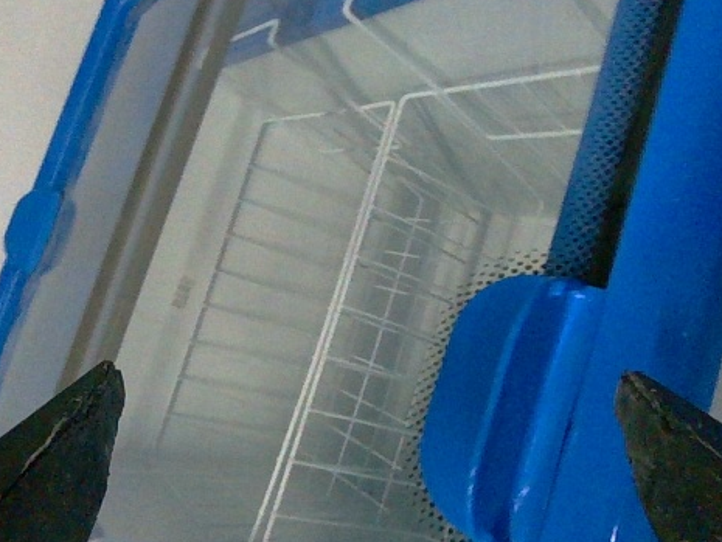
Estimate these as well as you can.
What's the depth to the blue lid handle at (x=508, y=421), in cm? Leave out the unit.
16.6
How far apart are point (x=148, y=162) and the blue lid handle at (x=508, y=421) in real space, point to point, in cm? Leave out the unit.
26.8
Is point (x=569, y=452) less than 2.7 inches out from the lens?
no
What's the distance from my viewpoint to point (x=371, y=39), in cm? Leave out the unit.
41.9
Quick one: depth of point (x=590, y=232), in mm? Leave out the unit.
185
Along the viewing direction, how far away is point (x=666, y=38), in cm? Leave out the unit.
18.7
